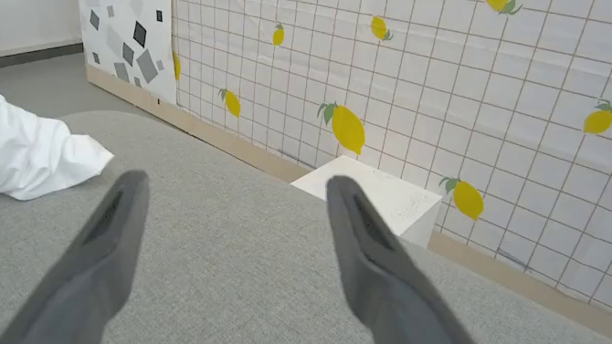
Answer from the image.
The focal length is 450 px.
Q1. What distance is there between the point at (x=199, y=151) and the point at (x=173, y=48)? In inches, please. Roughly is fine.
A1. Roughly 33 inches.

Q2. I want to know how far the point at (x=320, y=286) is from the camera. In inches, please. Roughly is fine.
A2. Roughly 13 inches from the viewpoint.

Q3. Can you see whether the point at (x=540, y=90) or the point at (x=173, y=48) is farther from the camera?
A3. the point at (x=173, y=48)

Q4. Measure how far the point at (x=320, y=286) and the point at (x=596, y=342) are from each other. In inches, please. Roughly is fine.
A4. About 7 inches.

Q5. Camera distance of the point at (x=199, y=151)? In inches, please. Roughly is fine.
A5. Its depth is about 19 inches.

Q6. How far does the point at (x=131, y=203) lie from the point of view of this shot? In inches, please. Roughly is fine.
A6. That's 4 inches.

